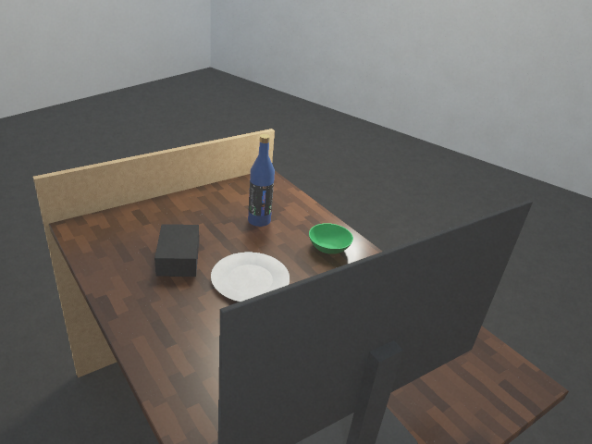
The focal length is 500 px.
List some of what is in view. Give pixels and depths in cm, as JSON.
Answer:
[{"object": "bottle", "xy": [261, 186], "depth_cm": 154.5}, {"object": "plate", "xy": [248, 275], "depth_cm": 140.9}, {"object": "box", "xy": [177, 251], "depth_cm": 137.3}, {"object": "bowl", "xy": [330, 238], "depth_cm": 159.5}]

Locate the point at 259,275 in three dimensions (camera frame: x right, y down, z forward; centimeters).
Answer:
(-10.4, 15.1, 141.4)

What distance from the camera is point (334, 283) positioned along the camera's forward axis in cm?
69.0

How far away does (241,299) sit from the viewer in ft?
4.301

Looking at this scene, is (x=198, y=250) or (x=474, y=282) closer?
(x=474, y=282)

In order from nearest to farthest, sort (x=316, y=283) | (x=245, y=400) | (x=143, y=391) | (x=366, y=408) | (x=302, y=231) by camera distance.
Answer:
1. (x=316, y=283)
2. (x=245, y=400)
3. (x=366, y=408)
4. (x=143, y=391)
5. (x=302, y=231)

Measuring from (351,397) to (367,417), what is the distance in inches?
2.25

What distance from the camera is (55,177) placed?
148.9 centimetres

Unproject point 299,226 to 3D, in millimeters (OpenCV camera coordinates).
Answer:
(10, 14, 1651)

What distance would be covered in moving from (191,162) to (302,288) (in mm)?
1205

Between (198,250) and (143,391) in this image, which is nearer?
(143,391)

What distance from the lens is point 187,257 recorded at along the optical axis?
1.353 m

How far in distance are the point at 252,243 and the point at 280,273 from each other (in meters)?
0.173

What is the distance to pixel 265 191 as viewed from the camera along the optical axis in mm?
1557

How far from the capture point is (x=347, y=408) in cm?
91.2

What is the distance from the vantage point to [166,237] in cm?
142.2

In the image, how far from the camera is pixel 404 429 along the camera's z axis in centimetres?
103.8

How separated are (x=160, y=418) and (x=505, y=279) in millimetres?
2235
